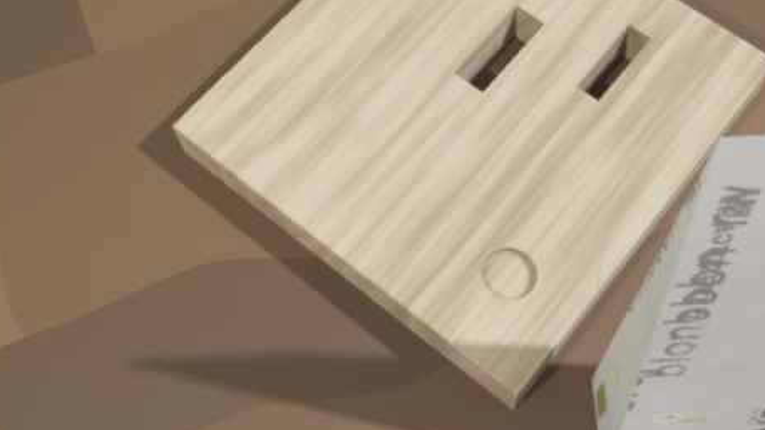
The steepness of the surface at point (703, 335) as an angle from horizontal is 80 deg.
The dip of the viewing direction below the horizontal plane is 67 deg.
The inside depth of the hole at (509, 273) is 0.003 metres.
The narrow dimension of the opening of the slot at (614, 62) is 0.009 metres.
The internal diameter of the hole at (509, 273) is 0.017 metres.
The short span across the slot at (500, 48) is 0.012 metres.
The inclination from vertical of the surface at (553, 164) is 90 deg.
